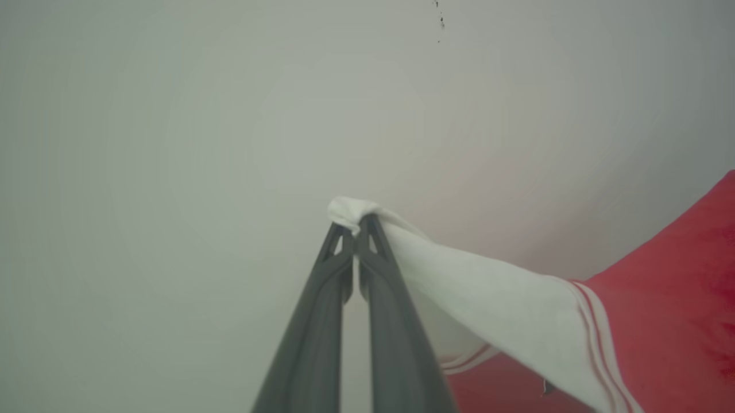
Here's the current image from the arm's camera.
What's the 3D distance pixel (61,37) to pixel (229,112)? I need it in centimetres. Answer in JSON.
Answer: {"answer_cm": 17.2}
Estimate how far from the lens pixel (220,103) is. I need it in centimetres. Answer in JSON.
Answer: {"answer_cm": 30.4}
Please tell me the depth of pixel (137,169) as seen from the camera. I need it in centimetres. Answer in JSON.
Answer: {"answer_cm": 29.1}
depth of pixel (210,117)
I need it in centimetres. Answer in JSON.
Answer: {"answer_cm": 30.3}
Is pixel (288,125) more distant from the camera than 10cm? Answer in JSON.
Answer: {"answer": true}
